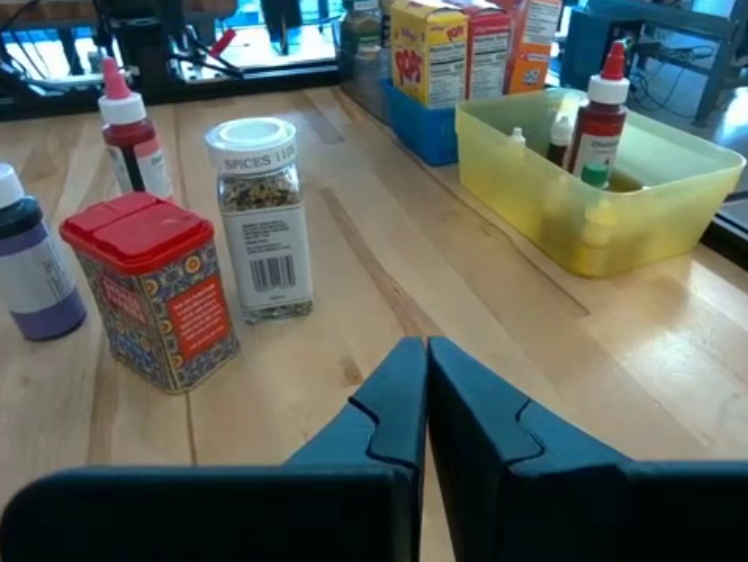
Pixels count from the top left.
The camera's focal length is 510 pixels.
the violet-labelled dropper bottle camera depth ... 25.5 cm
est. length of the red-lidded paprika tin ... 9.9 cm
